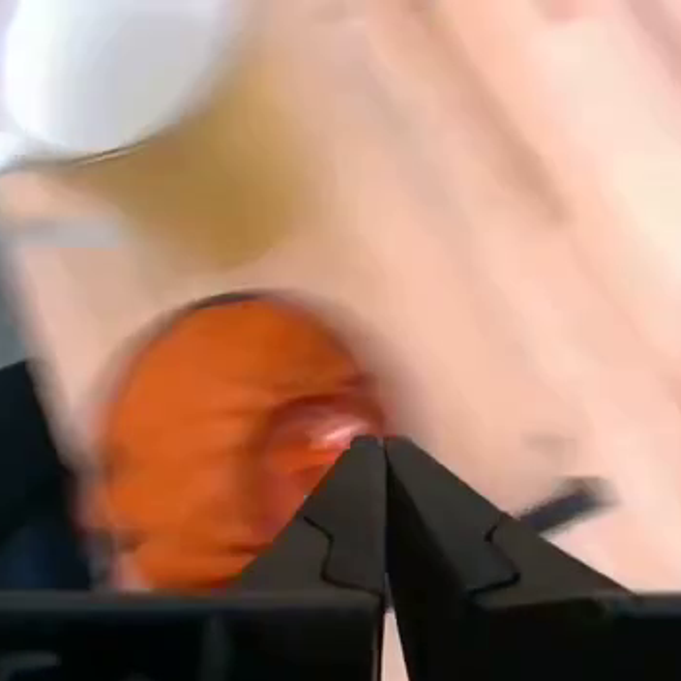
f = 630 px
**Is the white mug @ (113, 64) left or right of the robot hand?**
Left, I think.

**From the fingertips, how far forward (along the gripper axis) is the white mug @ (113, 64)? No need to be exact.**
Approx. 0.15 m.

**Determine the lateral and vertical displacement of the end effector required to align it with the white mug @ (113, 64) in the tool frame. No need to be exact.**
Shift 0.09 m left and 0.07 m up.

